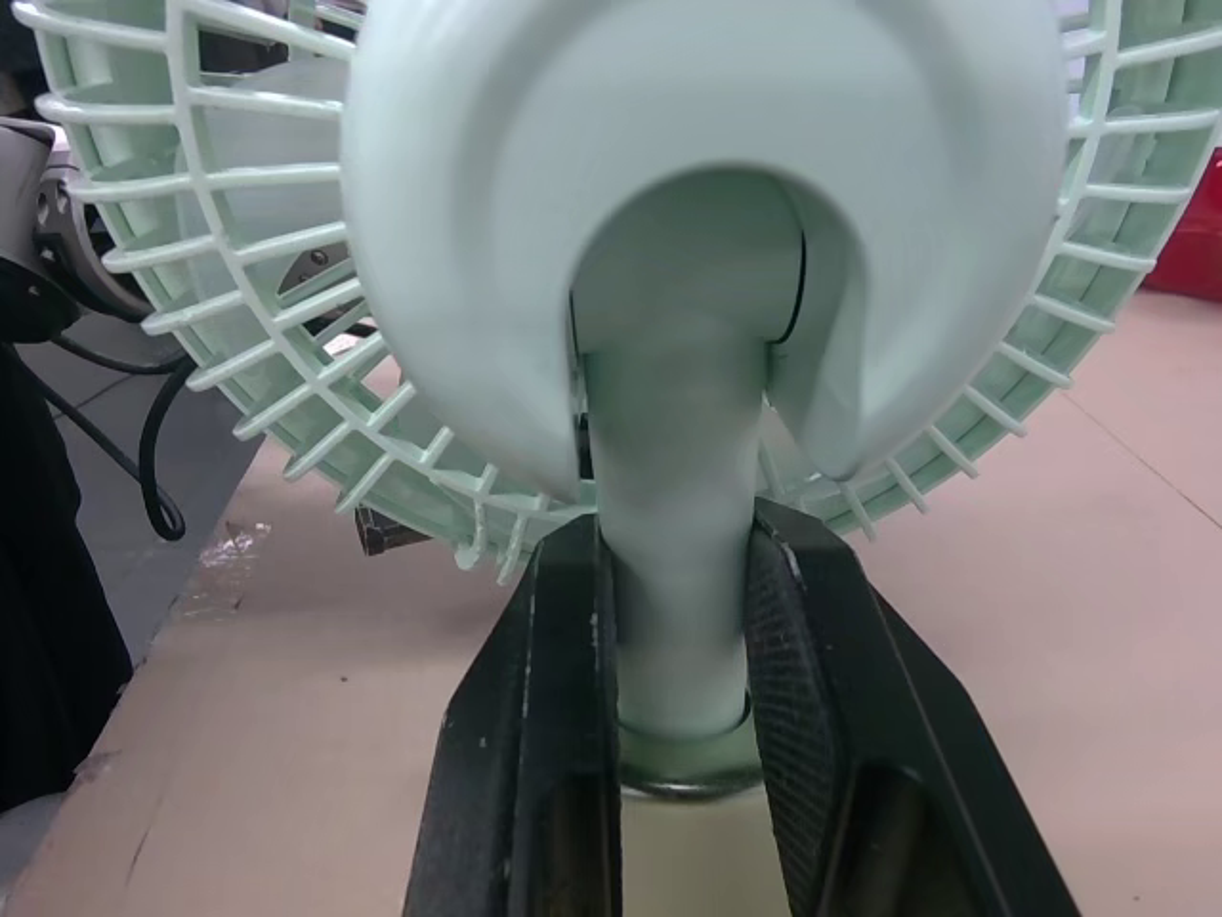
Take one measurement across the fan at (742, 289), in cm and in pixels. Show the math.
Physical size ≈ 11.9 cm
Edge pixels: (144, 289), (1133, 289)
Size in the image = 1133 - 144 = 989 px
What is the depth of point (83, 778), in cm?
20.7
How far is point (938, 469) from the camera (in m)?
0.107
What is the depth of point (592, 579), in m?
0.072
